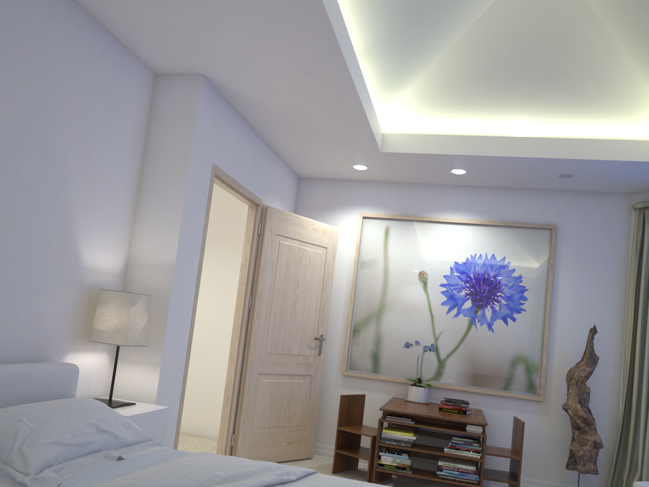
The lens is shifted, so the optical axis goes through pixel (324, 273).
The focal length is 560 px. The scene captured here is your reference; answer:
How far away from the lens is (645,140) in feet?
12.7

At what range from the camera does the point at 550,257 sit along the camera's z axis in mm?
4688

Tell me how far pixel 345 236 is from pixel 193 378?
1.96 meters

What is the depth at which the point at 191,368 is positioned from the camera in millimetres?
5313

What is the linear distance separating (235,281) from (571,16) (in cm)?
344

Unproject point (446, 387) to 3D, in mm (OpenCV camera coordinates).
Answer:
(1031, 959, 4744)

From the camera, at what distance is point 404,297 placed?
494 cm

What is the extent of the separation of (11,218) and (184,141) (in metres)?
1.14

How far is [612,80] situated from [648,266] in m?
1.52

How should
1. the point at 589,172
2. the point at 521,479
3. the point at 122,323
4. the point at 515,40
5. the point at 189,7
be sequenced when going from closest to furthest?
the point at 189,7, the point at 122,323, the point at 515,40, the point at 589,172, the point at 521,479

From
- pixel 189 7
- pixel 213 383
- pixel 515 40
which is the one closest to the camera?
pixel 189 7

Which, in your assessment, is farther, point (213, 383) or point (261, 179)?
point (213, 383)

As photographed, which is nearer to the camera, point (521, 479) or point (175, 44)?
point (175, 44)

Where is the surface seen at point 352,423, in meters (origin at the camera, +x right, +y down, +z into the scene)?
(0.22, 1.22, 4.57)

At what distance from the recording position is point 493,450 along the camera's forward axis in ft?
13.7

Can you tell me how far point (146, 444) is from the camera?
2477 mm

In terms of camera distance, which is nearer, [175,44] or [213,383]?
[175,44]

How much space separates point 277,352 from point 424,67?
2.40 m

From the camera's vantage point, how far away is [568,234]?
471 centimetres

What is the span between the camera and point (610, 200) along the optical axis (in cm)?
466

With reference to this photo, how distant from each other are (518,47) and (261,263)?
7.73 ft

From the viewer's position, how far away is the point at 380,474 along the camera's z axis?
4.32m

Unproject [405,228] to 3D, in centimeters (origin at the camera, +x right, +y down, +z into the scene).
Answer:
(73, -40, 501)
